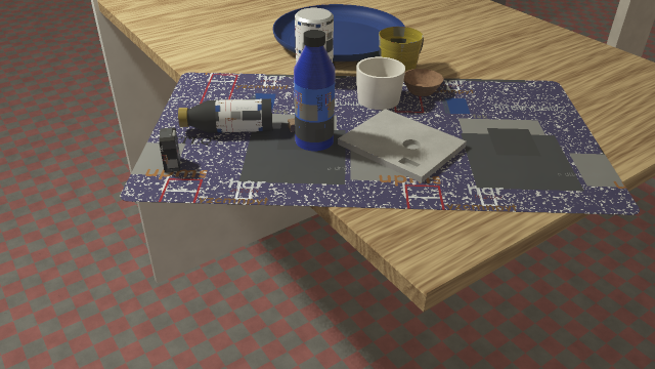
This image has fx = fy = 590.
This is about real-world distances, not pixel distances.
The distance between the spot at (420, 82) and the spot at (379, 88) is 133 millimeters.
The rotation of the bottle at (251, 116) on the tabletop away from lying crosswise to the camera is 5 deg.
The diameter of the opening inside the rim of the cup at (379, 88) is 74 millimeters.
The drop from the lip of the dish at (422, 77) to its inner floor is 23 millimeters.
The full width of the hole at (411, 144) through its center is 26 millimeters.
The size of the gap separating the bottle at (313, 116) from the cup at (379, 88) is 102 millimeters.
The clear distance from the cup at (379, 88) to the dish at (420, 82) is 11 millimeters.
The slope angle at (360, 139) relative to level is 0 deg.
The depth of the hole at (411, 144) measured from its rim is 7 millimeters.
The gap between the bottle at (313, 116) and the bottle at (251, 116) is 36 millimeters.
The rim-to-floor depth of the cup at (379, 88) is 56 millimeters.
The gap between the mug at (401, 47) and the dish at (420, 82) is 9 millimeters.
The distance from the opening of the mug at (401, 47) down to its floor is 69 millimeters.
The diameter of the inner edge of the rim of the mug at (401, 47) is 77 millimeters.
